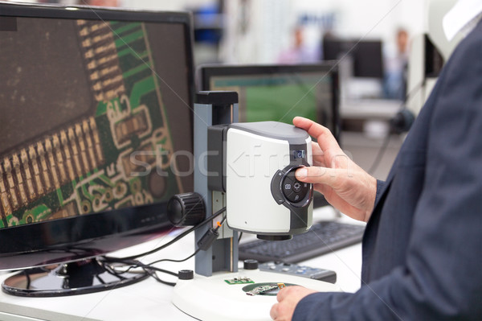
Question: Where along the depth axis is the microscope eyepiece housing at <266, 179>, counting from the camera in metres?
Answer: 1.32 meters

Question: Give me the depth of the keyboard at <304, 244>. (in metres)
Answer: 1.72 meters

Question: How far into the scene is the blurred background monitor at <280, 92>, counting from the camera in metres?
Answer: 1.80 meters

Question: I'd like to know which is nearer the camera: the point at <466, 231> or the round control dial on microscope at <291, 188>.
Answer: the point at <466, 231>

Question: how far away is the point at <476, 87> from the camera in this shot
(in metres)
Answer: 1.05 meters

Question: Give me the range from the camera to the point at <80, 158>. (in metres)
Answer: 1.49 meters

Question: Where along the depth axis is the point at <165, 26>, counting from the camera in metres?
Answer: 1.62 meters

